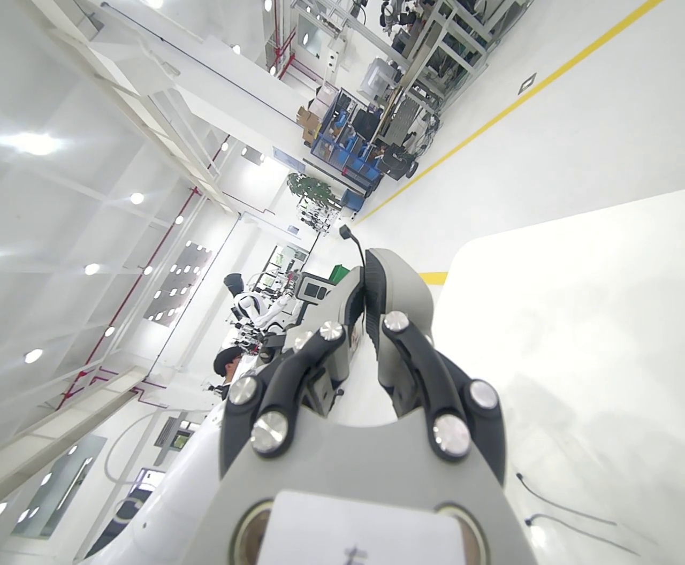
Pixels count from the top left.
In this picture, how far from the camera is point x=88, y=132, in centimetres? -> Around 367.2 centimetres
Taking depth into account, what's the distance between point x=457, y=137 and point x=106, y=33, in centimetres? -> Around 484.7 centimetres
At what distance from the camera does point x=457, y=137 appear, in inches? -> Around 102.8 inches
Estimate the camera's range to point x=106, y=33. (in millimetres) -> Around 3175 millimetres
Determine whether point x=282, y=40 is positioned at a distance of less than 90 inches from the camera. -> No
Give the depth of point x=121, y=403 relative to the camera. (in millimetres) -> Around 5397 millimetres
